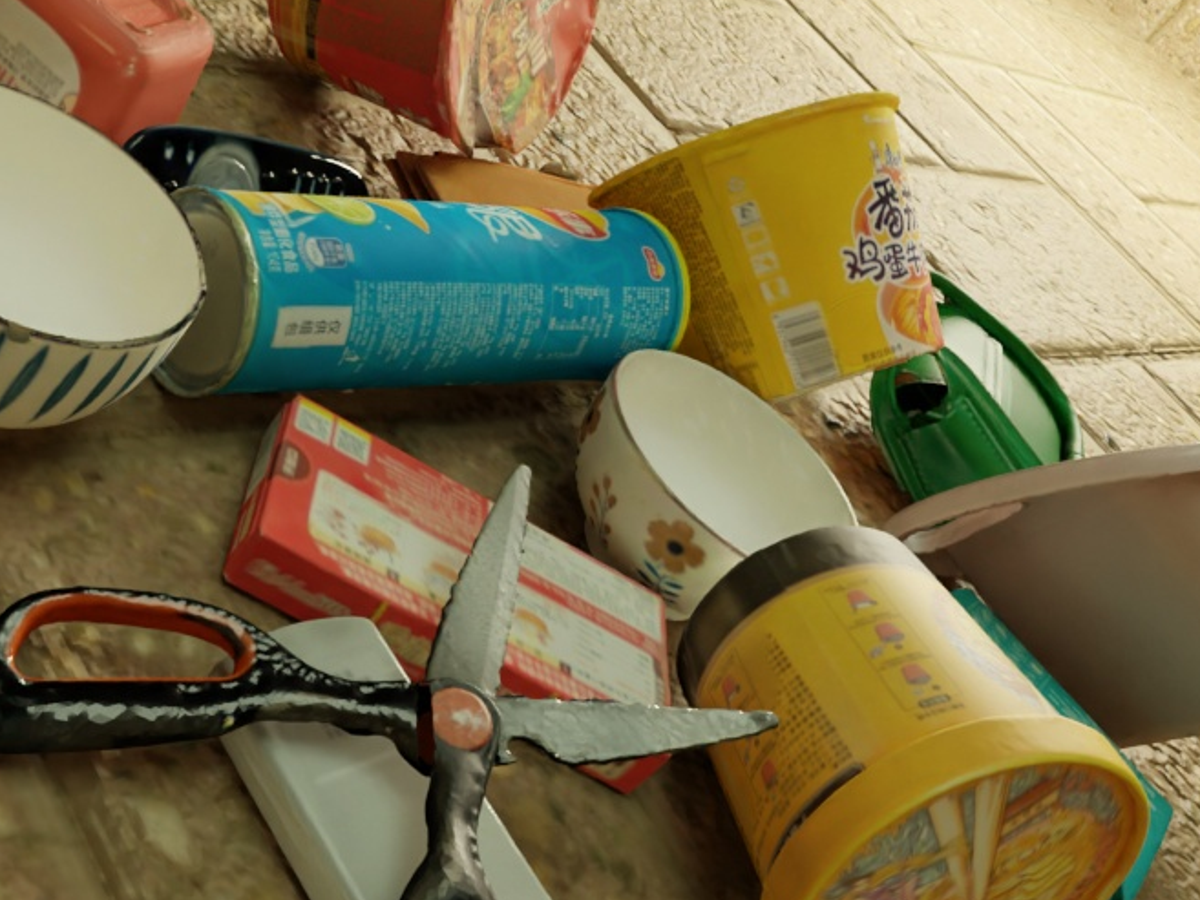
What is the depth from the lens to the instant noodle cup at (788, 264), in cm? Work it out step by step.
Opposite edges: (592, 204), (898, 105)
Real size parallel to the image plane ≈ 13.7 cm
Apparent size = √((898 − 592)² + (204 − 105)²) = 322 px
Focal length ≈ 1680 px
Depth = focal length × real size / apparent size = 1680 × 13.7 / 322 = 71.5 cm
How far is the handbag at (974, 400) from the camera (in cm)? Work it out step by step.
Opposite edges: (932, 272), (988, 478)
Real size parallel to the image plane ≈ 10.4 cm
Apparent size = √((988 − 932)² + (478 − 272)²) = 213 px
Depth = focal length × real size / apparent size = 1680 × 10.4 / 213 = 82.0 cm
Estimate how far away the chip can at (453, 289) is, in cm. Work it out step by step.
Opposite edges: (206, 289), (687, 316)
Real size parallel to the image plane ≈ 17.5 cm
Apparent size = √((687 − 206)² + (316 − 289)²) = 482 px
Depth = focal length × real size / apparent size = 1680 × 17.5 / 482 = 61.0 cm
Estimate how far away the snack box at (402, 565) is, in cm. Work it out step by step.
Opposite edges: (250, 469), (672, 697)
Real size parallel to the image plane ≈ 15.5 cm
Apparent size = √((672 − 250)² + (697 − 469)²) = 480 px
Depth = focal length × real size / apparent size = 1680 × 15.5 / 480 = 54.2 cm
